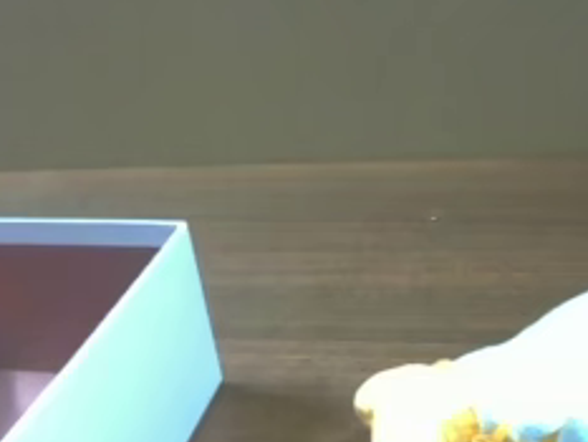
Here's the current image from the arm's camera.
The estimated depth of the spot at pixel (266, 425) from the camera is 39.0 cm.
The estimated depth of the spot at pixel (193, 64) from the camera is 63.4 cm.
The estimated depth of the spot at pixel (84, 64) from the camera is 65.5 cm.
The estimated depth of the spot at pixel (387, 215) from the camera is 55.7 cm.
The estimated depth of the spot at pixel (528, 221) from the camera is 52.3 cm.
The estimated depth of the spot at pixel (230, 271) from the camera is 52.1 cm.
